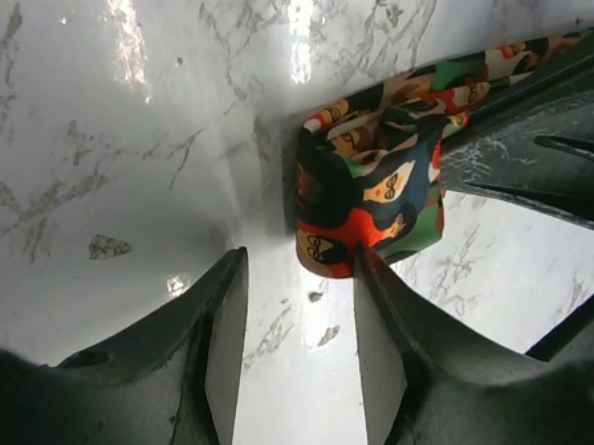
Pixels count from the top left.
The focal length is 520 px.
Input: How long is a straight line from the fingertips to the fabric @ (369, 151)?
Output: about 1.4 inches
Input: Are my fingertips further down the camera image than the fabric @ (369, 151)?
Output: yes
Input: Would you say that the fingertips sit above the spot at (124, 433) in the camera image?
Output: yes
